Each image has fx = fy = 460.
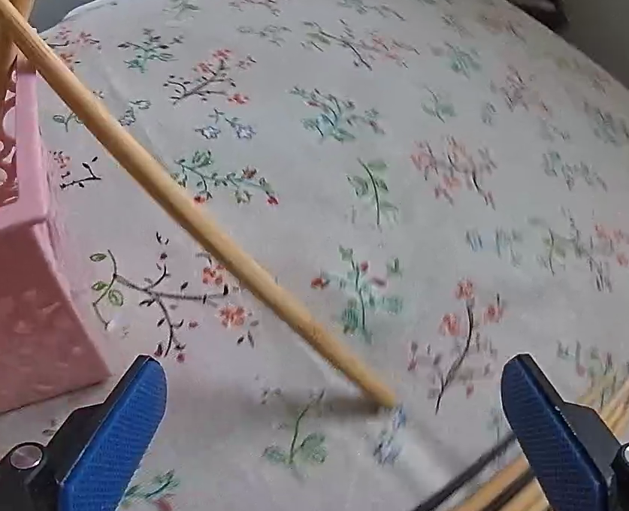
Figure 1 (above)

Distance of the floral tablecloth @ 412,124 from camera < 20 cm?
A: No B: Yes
A
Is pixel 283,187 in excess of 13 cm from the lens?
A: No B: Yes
B
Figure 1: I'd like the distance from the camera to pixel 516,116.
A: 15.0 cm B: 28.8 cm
B
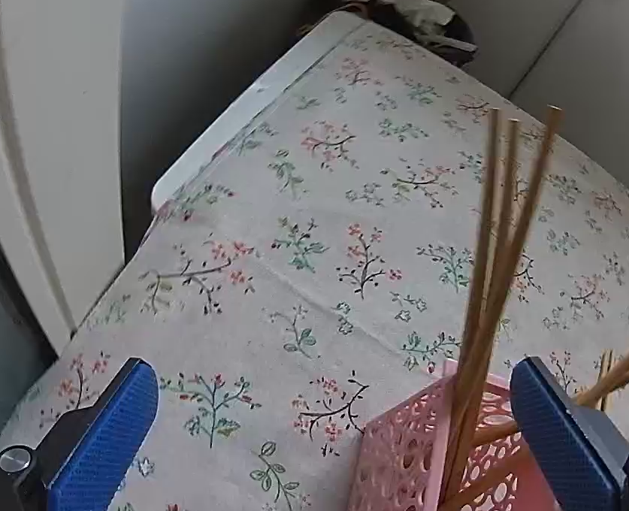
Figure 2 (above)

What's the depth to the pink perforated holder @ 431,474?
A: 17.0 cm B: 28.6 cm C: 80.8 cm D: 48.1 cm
A
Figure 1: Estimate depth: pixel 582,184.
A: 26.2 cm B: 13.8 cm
A
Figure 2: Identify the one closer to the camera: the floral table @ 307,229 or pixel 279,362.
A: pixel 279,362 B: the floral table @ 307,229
A
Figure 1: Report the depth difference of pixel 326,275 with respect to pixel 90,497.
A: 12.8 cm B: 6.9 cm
A
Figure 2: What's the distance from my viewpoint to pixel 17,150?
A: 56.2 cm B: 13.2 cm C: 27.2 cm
B
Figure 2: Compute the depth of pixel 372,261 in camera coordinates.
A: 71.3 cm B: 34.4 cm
B
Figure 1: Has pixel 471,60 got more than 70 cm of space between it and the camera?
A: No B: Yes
A
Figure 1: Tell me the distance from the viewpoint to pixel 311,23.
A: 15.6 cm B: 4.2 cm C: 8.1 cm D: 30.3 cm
D
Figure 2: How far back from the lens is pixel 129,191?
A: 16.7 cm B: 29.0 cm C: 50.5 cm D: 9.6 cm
C
